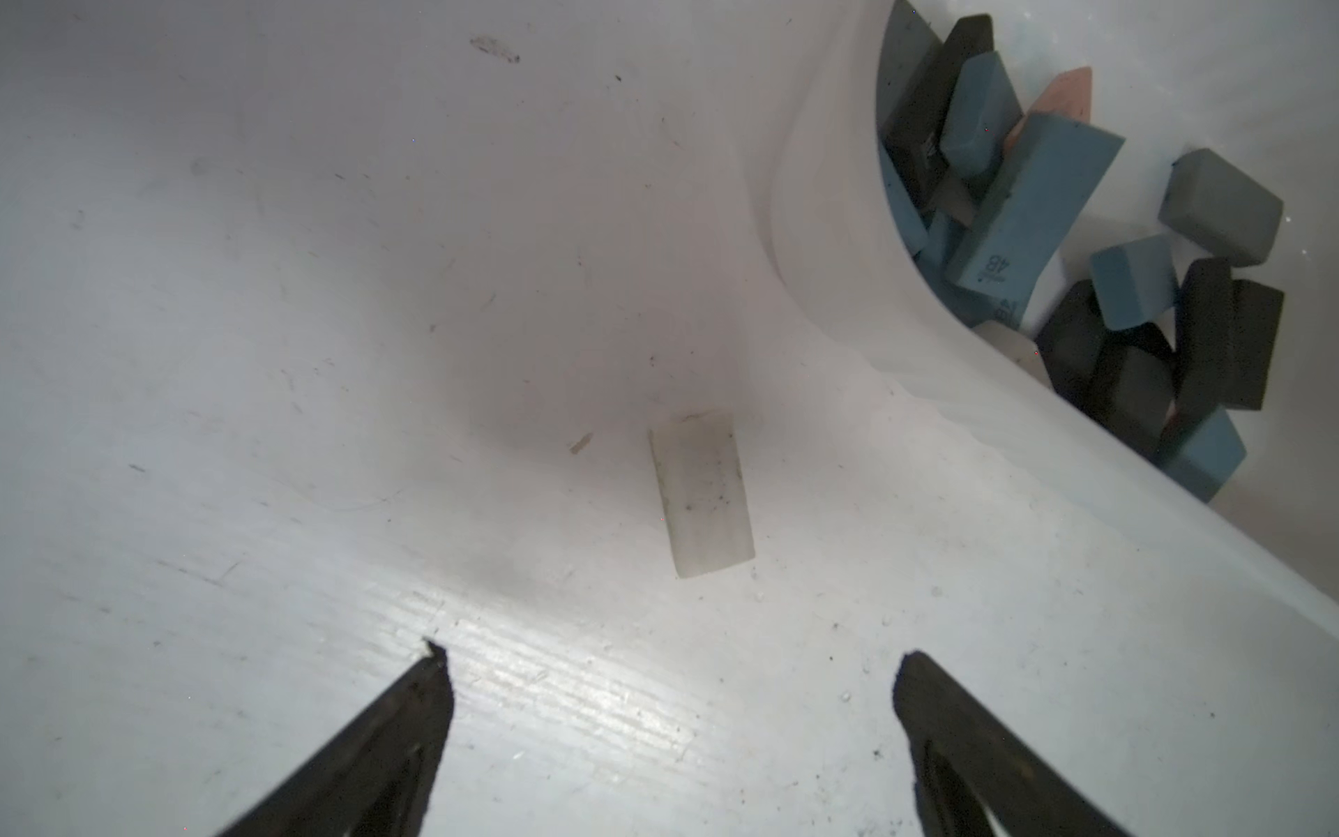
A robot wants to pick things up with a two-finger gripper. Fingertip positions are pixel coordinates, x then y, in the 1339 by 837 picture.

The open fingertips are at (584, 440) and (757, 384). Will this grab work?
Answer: No

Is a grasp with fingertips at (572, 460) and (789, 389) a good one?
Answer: No

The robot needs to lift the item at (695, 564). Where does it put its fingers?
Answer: [[641, 513], [756, 476]]

